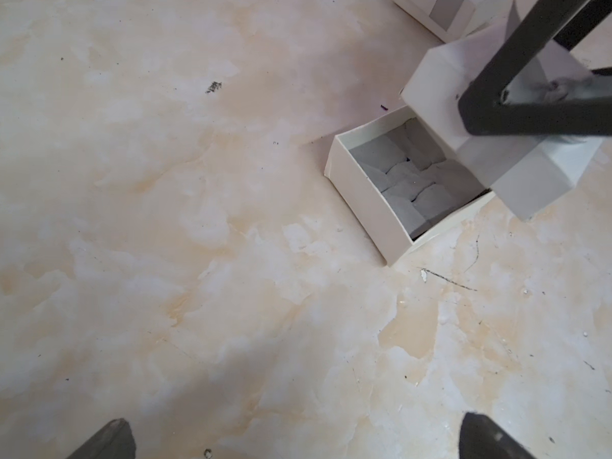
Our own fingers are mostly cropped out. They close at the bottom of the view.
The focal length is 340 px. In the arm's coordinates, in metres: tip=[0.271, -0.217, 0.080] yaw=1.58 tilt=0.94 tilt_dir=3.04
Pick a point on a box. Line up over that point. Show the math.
Box: at (360, 216)
Where the gripper would land: (272, 434)
Gap right in the picture ≈ 0.050 m
Gap up in the picture ≈ 0.110 m
Picture right, in the arm's axes = (cos(yaw), sin(yaw)) = (cos(1.58), sin(1.58)) = (-0.009, 1.000)
Picture up, in the arm's axes = (-sin(yaw), cos(yaw)) = (-1.000, -0.009)
Move = gap right * picture right + gap up * picture up = 0.050 * (-0.009, 1.000) + 0.110 * (-1.000, -0.009) = (-0.110, 0.049) m
New position = tip + move = (0.271, -0.217) + (-0.110, 0.049) = (0.161, -0.168) m
Distance to move = sqrt((-0.110)^2 + 0.049^2) = 0.120 m
Lined up to begin with (within 0.02 m)? 0.120 >= 0.02, so no
